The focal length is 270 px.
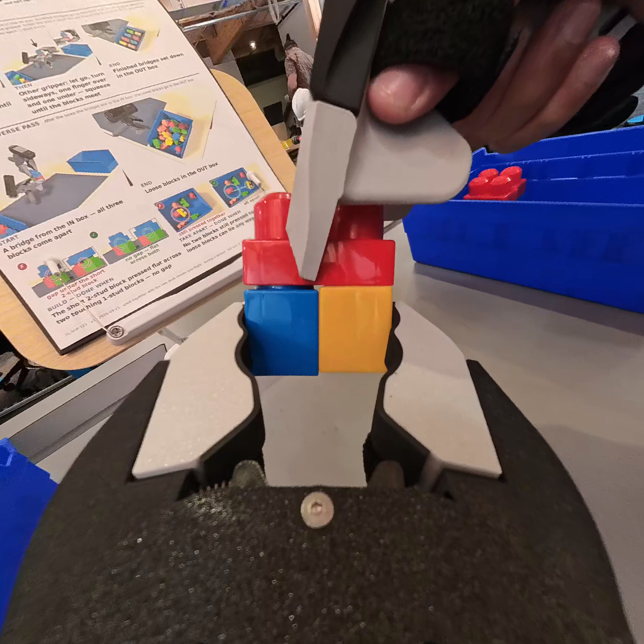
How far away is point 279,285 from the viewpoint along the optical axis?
0.116 m

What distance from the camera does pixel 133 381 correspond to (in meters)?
0.431

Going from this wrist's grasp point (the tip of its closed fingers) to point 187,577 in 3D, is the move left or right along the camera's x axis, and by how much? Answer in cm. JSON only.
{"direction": "left", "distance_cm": 1.9}

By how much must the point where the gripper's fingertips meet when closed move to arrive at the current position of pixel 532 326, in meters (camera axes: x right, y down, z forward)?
(0.213, 0.014, 0.129)

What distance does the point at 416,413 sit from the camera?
71mm

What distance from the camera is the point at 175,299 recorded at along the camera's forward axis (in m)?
0.268

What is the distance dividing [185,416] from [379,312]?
0.079 meters

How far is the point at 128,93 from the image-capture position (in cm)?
28.9

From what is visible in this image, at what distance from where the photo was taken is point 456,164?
91mm

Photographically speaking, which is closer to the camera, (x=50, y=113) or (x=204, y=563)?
(x=204, y=563)

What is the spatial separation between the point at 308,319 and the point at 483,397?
0.222ft

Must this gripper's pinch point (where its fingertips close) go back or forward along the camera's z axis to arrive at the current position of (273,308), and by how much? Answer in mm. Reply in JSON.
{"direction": "back", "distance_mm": 30}

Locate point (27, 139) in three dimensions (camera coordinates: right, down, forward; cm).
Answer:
(-28.1, -17.4, 25.7)

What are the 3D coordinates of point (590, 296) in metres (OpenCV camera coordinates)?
(0.264, -0.025, 0.266)

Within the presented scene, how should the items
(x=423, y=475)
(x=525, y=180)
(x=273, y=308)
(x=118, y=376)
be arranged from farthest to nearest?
(x=118, y=376)
(x=525, y=180)
(x=273, y=308)
(x=423, y=475)

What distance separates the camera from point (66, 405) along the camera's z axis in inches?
17.32

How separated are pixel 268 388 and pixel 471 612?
0.301 m

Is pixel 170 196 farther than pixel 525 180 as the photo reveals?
No

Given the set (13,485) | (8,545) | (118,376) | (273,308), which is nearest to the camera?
(273,308)

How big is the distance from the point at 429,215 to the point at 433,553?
1.231ft

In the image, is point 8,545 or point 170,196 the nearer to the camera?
point 8,545

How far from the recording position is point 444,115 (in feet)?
0.305

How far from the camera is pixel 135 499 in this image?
5.4 centimetres

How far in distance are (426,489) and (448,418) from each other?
18 millimetres

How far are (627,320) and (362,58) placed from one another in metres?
0.323

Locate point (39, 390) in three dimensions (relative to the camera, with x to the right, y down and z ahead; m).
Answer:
(-2.103, 0.508, 2.011)

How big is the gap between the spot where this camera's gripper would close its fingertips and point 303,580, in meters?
0.113
